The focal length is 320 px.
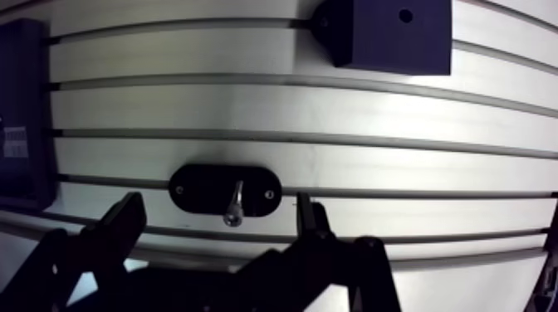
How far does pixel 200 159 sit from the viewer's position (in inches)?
11.27

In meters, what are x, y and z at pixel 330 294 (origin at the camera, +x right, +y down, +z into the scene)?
(0.058, 0.137, 0.313)

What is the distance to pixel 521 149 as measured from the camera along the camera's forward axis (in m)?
0.278

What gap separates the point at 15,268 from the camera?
31.7 centimetres

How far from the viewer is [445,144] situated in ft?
0.922

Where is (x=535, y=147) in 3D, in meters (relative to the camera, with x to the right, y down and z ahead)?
(0.294, -0.020, 0.272)

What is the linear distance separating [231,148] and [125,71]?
0.125m

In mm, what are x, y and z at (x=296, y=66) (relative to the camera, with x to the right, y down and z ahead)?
(17, -83, 262)

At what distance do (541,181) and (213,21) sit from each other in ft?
1.319

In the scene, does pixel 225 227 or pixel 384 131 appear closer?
pixel 384 131

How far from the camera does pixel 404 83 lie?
264 millimetres

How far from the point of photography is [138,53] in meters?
0.261

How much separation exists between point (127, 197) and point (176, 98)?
0.140 m

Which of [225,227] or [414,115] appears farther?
[225,227]

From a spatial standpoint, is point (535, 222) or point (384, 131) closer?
point (384, 131)

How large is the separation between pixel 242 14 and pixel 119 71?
0.127 m

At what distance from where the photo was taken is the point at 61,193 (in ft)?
0.982

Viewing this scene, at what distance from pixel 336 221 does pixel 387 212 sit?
0.051 m

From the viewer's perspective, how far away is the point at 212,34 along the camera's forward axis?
0.842 ft

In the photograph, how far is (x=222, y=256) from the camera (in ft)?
1.032

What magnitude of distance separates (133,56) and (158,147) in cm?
8.9
